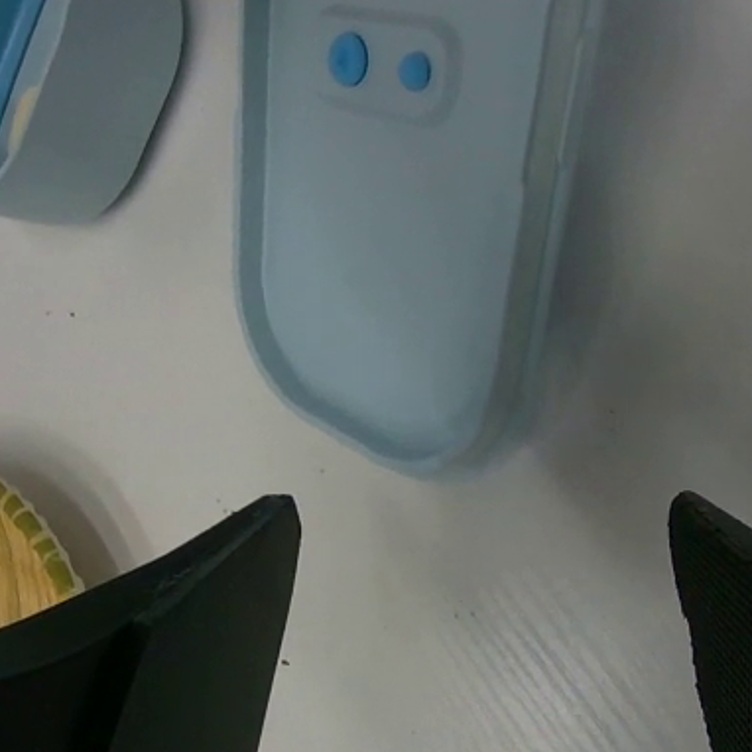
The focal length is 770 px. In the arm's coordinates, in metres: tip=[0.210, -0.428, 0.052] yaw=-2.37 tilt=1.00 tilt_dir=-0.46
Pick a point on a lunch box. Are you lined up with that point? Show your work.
Lunch box: at (69, 89)
Where the gripper would land if lowered vertically: (555, 500)
Offset right in the picture: about -0.127 m
Offset up in the picture: about 0.114 m
Picture right, in the arm's axes = (cos(yaw), sin(yaw)) = (cos(-2.37), sin(-2.37)) = (-0.717, -0.697)
Picture up, in the arm's axes = (-sin(yaw), cos(yaw)) = (0.697, -0.717)
Move = offset right * picture right + offset up * picture up = -0.127 * (-0.717, -0.697) + 0.114 * (0.697, -0.717) = (0.171, 0.007) m
Target = tip + move = (0.210, -0.428) + (0.171, 0.007) = (0.381, -0.421) m
Distance to move = sqrt(0.171^2 + 0.007^2) = 0.171 m
Lined up (within 0.02 m)? 0.171 >= 0.02, so no
